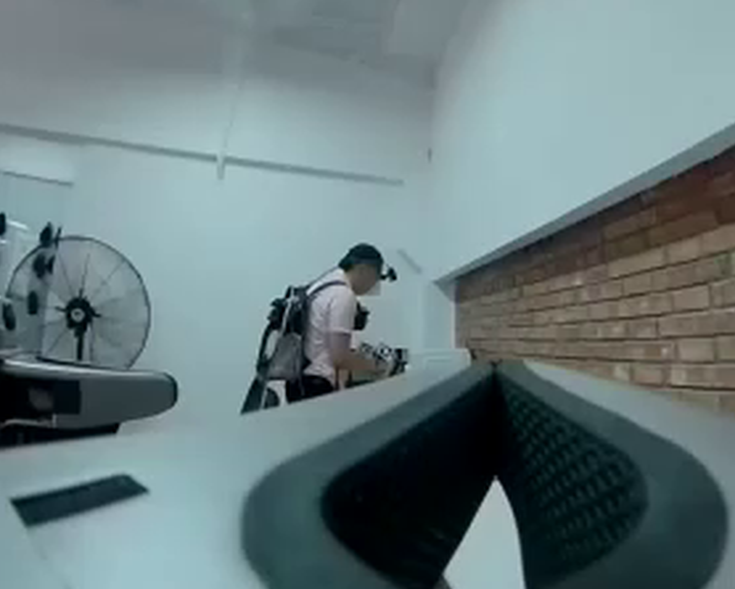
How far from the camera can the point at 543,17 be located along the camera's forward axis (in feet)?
3.554

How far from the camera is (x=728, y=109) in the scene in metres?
0.437

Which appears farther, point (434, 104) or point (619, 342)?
point (434, 104)

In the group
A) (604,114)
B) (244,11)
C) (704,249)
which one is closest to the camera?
(704,249)

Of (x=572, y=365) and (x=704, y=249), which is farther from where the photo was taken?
(x=572, y=365)

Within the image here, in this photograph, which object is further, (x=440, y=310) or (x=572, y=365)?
(x=440, y=310)

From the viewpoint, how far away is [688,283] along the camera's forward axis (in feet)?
2.359

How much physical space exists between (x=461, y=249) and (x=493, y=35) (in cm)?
111.2

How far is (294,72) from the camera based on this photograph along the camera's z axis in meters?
2.793

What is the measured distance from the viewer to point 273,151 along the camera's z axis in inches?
107.65

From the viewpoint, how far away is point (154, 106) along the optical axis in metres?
2.672

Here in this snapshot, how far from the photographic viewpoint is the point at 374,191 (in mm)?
2768

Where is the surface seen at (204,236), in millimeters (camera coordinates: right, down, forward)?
(-1062, -335, 2673)

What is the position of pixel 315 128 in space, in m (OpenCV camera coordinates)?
(-0.418, -1.158, 2.775)

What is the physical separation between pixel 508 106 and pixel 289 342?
1386 mm

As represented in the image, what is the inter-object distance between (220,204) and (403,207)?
4.018 feet

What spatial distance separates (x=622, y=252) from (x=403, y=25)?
7.612ft

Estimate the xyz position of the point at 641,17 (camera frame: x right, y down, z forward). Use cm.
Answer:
(60.5, -62.7, 61.0)

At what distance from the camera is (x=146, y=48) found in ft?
8.774

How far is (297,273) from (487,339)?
1297 mm

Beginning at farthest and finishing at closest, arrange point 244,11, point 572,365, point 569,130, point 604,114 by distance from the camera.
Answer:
point 244,11
point 572,365
point 569,130
point 604,114

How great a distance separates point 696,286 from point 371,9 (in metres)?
2.724

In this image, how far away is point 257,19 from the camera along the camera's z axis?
264.7cm
